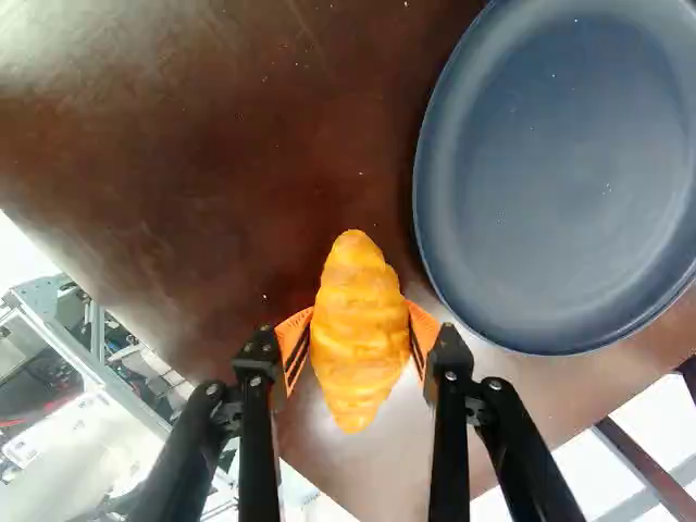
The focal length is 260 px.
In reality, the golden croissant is 2.4 inches wide.
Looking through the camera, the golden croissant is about 5.8 inches away.
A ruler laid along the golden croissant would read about 5.3 inches.
